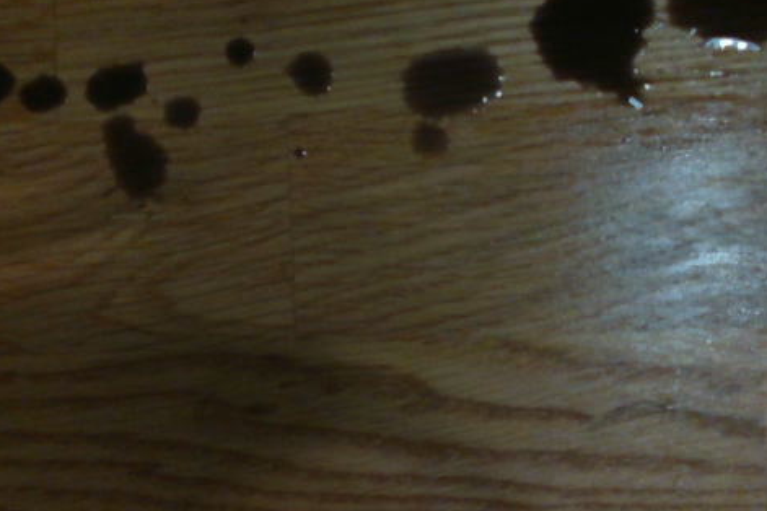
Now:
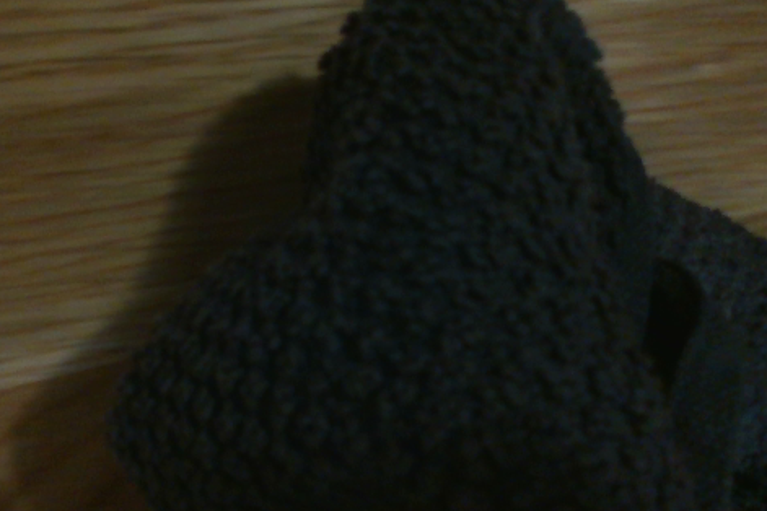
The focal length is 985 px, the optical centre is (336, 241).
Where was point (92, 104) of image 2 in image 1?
out of view
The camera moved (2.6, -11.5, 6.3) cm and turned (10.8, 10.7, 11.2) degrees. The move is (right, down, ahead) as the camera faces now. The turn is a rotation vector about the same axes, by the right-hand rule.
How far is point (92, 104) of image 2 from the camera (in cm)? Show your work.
Match in image 1: out of view, so can't triangulate
Depth ≈ 19.5 cm
